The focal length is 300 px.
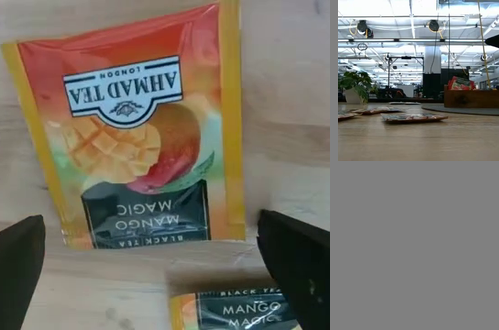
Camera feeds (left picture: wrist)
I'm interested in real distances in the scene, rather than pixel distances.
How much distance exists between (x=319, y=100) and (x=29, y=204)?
0.09 m

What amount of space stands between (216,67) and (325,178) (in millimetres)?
44

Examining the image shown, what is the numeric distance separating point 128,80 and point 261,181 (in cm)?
4.7

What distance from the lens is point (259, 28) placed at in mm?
73

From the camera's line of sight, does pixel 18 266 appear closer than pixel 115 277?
Yes

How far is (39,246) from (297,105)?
86mm

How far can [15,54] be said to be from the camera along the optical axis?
0.249 feet

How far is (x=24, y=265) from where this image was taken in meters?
0.08

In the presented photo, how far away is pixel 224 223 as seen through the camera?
9.7 cm

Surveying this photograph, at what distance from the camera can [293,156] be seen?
87 millimetres

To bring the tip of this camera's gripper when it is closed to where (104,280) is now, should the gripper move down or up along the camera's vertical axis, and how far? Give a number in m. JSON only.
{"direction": "down", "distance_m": 0.023}

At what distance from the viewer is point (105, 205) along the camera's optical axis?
95 millimetres

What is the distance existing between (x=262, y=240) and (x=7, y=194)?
0.283ft

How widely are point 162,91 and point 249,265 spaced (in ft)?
0.21

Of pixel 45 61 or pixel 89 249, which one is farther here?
pixel 89 249

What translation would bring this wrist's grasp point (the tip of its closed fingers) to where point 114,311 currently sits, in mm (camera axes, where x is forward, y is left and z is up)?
(5, 14, -38)

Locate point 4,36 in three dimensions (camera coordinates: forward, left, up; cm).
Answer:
(7.3, 4.2, 3.4)

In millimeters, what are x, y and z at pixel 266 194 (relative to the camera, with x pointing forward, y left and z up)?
(92, -29, -9)

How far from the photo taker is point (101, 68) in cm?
7.7

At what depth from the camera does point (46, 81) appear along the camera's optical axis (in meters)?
0.08

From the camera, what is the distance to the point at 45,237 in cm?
9.8

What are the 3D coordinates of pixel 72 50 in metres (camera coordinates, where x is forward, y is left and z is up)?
(0.076, 0.024, 0.030)

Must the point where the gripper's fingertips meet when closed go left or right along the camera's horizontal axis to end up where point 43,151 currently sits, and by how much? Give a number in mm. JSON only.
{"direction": "left", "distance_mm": 32}

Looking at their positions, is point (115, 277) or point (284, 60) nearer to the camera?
point (284, 60)

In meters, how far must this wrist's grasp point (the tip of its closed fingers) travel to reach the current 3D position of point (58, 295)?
0.05
